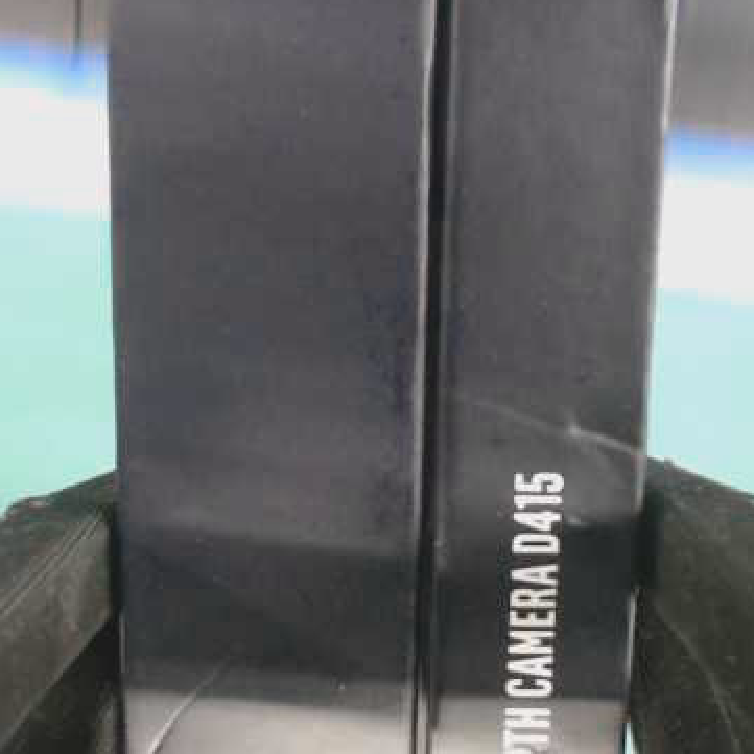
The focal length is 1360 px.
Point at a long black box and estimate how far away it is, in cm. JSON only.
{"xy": [556, 9], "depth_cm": 10.3}
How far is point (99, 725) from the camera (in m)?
0.14
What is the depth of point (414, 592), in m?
0.12
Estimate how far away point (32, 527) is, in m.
0.13
